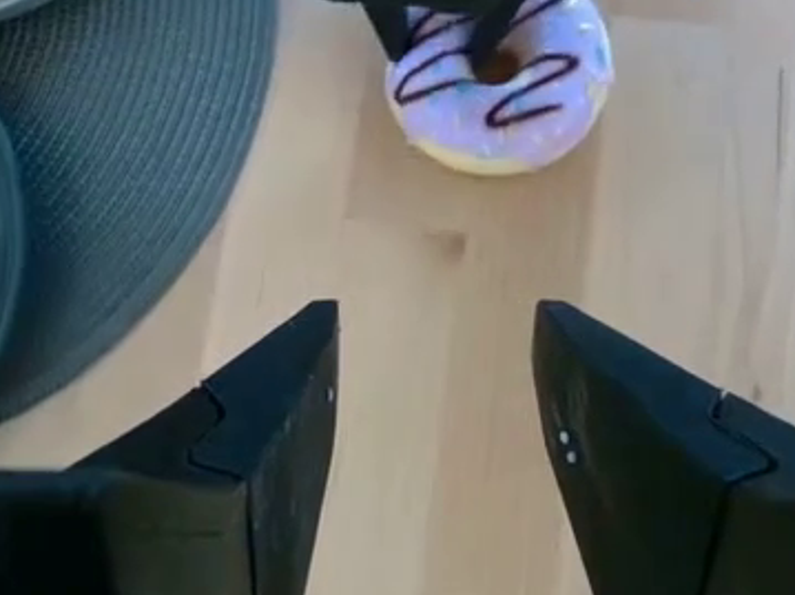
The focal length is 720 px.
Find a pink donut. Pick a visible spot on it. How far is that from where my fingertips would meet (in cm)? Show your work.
Where the fingertips would meet: pixel (440, 338), depth ≈ 11.0 cm
Pink donut: pixel (497, 129), depth ≈ 26.0 cm
Ahead = object depth - fingertip depth = 26.0 - 11.0 = 15.0 cm
Right of the fingertips ≈ 3.4 cm
Down from the fingertips ≈ -4.9 cm
Distance = sqrt(ahead^2 + right^2 + down^2) = sqrt(15.0^2 + 3.4^2 + (-4.9)^2) = 16.1 cm
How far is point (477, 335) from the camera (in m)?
0.27
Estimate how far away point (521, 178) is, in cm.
28.2
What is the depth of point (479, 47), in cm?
26.1
